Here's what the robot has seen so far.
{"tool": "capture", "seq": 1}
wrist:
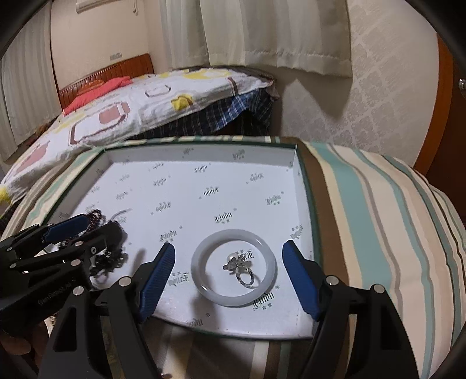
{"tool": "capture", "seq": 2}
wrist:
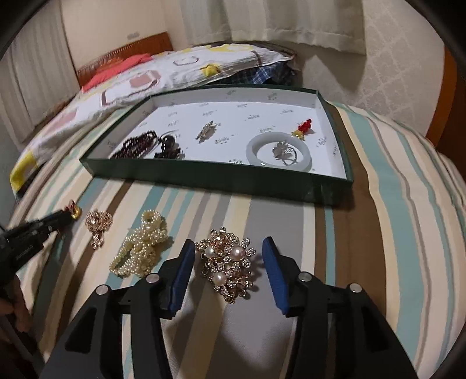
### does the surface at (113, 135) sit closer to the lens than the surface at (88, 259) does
No.

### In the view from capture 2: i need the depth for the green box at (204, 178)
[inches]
6.0 in.

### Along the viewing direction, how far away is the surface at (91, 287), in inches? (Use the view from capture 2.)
4.5 in.

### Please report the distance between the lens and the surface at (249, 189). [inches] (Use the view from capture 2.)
5.9 in.

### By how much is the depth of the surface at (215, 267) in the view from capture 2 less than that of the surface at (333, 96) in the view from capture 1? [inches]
16.5 in.

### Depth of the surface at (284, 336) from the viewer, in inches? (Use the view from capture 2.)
3.3 in.

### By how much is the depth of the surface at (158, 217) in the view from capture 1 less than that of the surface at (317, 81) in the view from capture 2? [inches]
18.1 in.

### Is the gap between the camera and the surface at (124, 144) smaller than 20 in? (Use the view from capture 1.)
Yes.

